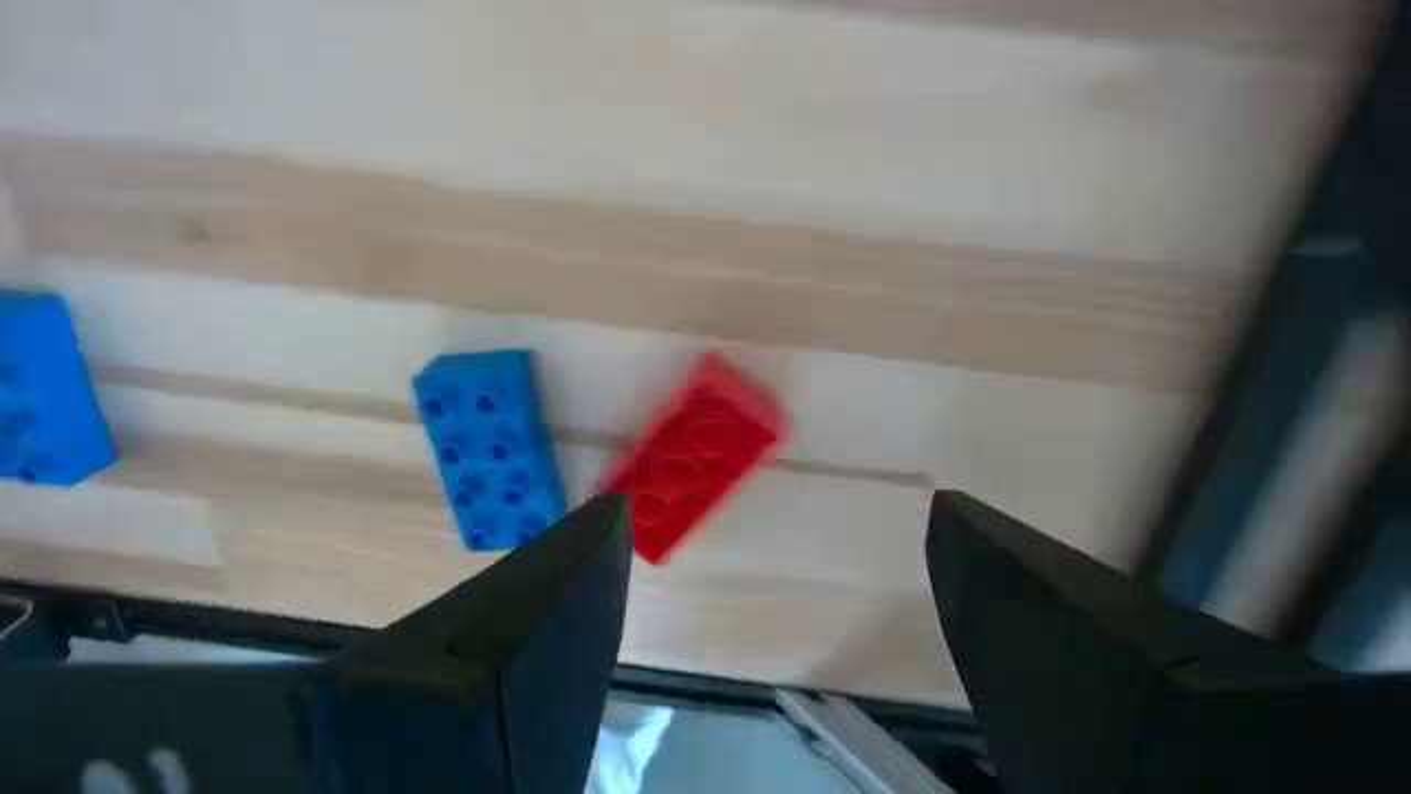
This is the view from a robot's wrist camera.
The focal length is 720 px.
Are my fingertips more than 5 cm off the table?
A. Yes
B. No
A
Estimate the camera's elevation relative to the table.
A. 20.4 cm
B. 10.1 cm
A
